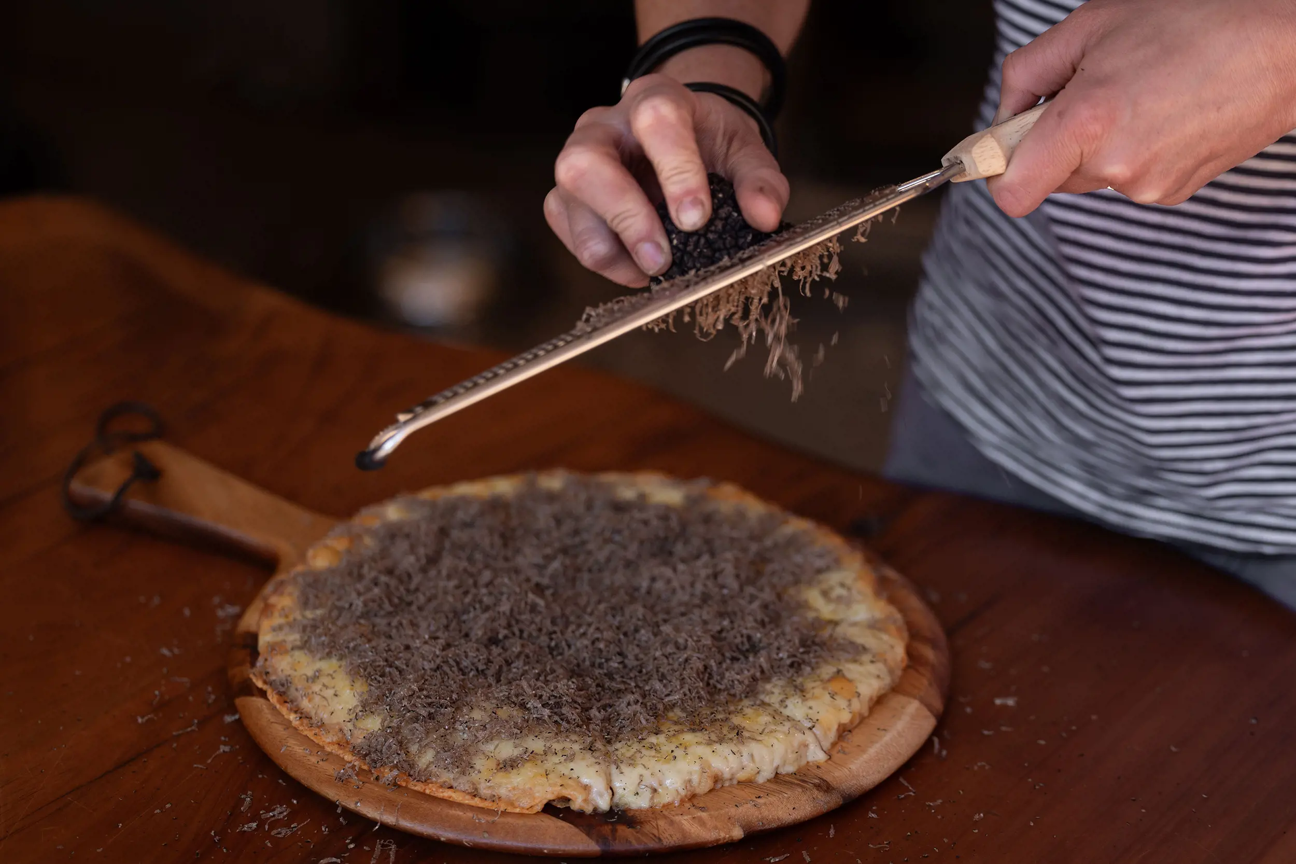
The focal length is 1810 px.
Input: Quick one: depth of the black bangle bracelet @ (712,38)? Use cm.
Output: about 78.4 cm
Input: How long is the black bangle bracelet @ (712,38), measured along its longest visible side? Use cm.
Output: about 6.4 cm
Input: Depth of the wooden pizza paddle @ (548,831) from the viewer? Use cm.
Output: about 66.1 cm
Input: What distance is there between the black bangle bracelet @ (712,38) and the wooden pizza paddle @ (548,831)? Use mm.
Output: about 346 mm
